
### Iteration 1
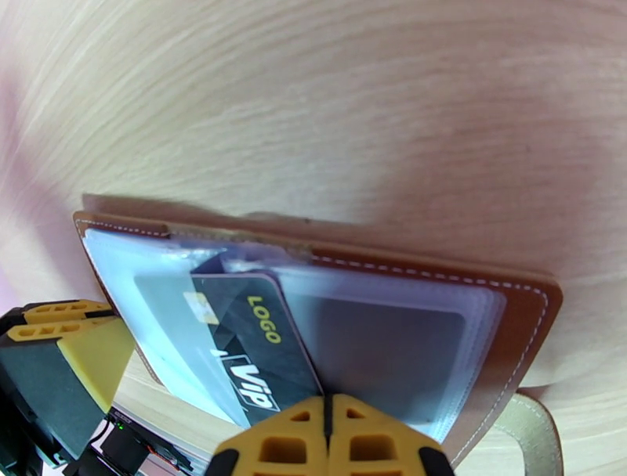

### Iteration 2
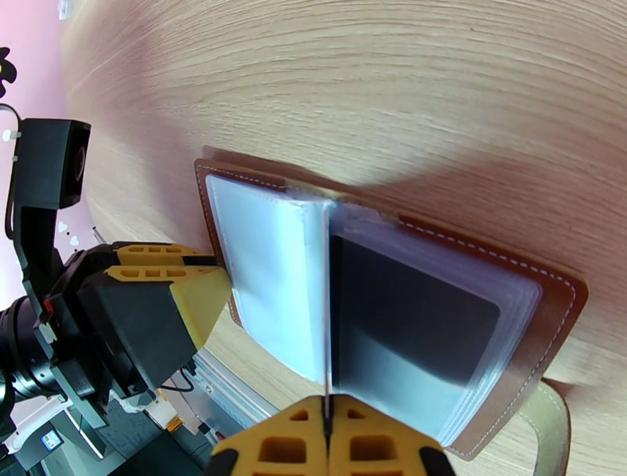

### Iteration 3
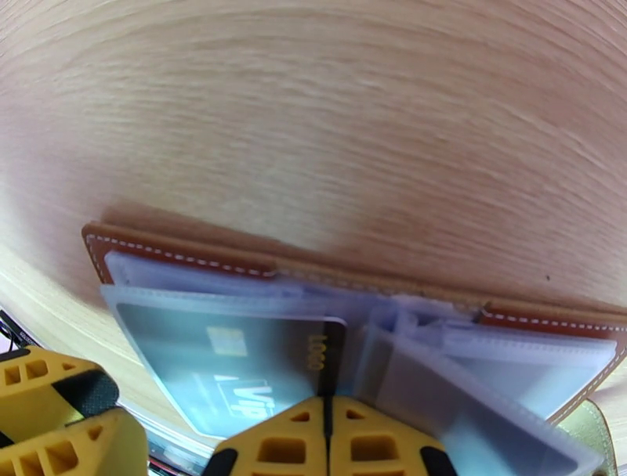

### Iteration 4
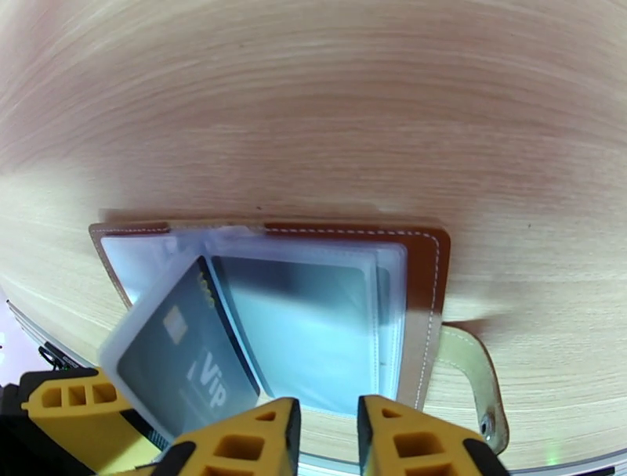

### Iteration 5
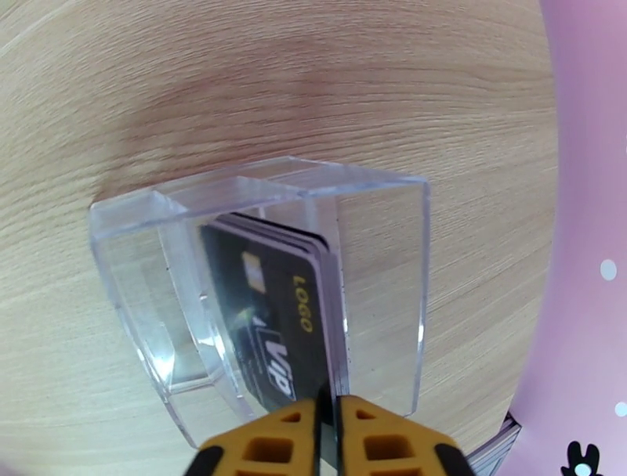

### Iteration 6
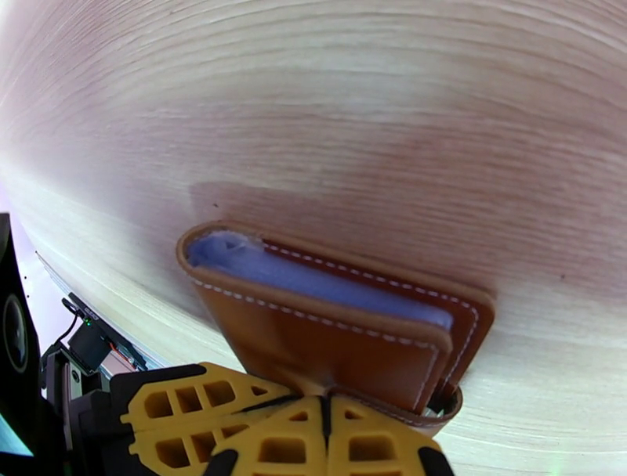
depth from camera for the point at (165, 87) 6.4 cm
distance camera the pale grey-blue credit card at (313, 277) 7.7 cm
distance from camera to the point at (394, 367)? 7.2 cm
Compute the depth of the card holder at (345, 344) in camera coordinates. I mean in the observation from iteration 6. 7.2 cm
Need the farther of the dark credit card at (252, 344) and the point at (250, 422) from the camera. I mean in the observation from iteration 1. The point at (250, 422)
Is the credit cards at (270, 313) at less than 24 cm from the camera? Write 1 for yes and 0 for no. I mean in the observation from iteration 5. 1
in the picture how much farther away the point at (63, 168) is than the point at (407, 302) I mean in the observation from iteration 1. 3.5 cm
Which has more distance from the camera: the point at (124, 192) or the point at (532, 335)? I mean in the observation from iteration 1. The point at (124, 192)
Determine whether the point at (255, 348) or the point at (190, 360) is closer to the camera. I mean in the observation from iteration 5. The point at (255, 348)
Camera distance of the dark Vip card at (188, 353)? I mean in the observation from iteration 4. 10.7 cm
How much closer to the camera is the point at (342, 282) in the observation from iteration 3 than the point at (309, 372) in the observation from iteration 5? 2.4 cm
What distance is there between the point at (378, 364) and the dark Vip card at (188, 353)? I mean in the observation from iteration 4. 7.2 cm
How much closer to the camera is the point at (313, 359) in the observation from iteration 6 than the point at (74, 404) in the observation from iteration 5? 4.9 cm
